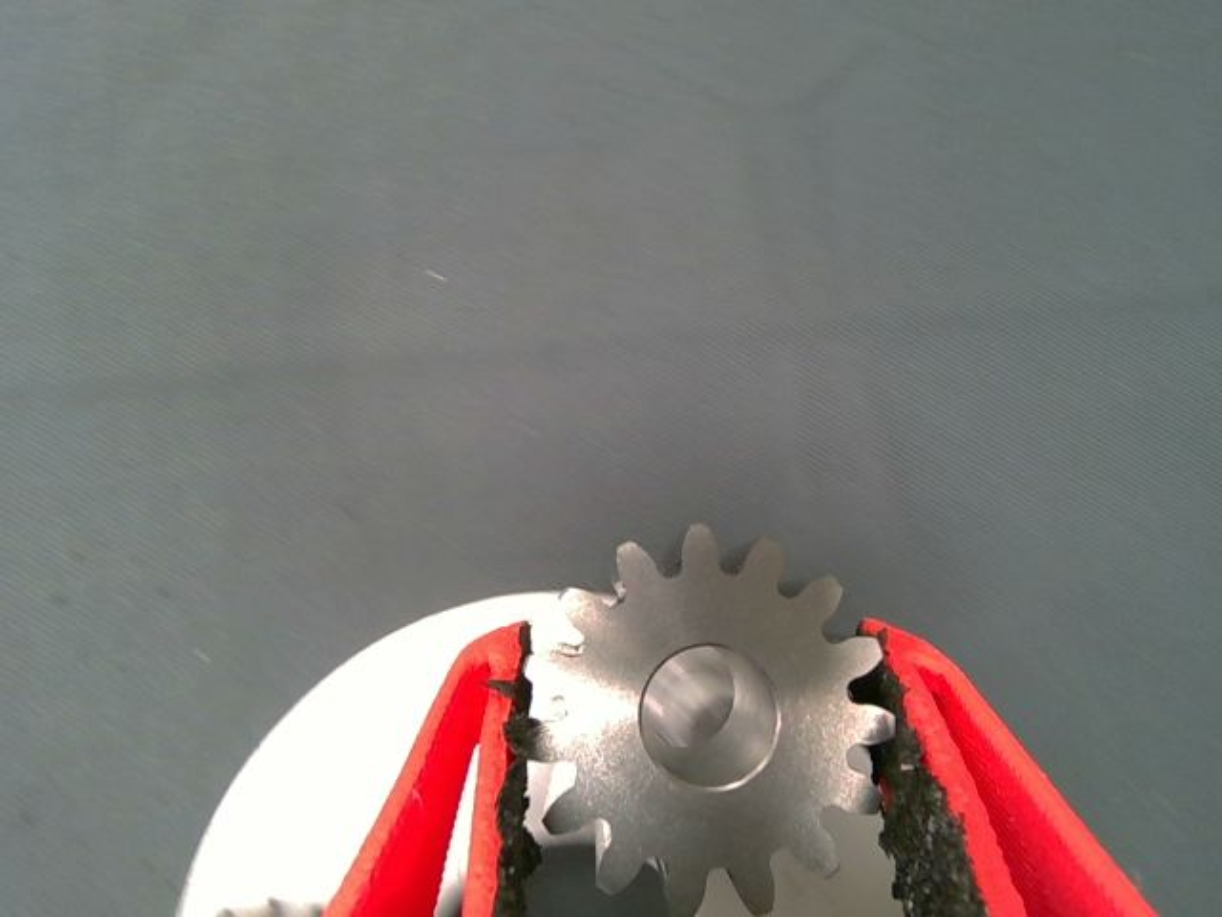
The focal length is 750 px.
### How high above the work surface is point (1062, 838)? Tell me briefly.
Measured up from the work surface, point (1062, 838) is at 8.9 centimeters.

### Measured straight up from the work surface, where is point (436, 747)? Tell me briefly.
Measured up from the work surface, point (436, 747) is at 7.7 centimeters.

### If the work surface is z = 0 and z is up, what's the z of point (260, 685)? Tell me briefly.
Relative to the work surface, the height of point (260, 685) is 0.0 centimeters.

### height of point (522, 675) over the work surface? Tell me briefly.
Relative to the work surface, the height of point (522, 675) is 6.7 centimeters.

